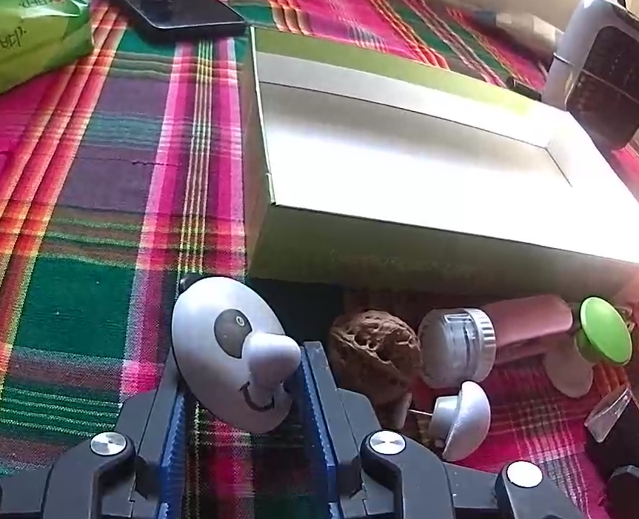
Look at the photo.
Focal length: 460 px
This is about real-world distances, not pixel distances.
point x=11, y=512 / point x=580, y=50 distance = 0.450 m
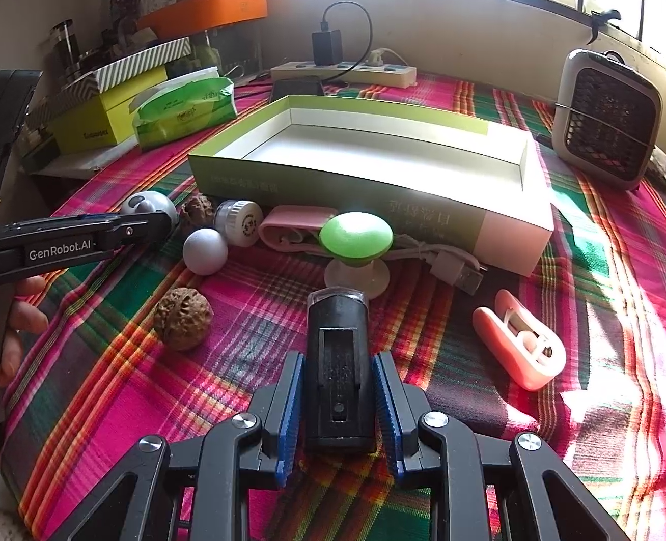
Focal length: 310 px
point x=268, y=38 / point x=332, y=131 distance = 0.502 m
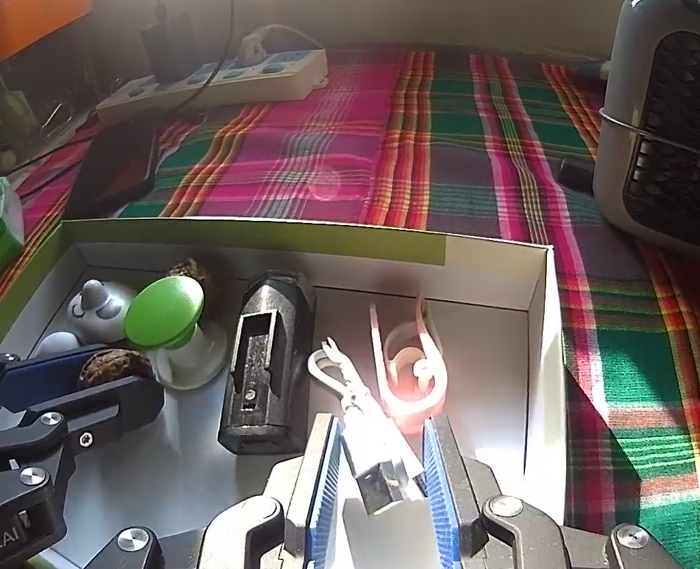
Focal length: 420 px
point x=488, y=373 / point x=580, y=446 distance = 0.043 m
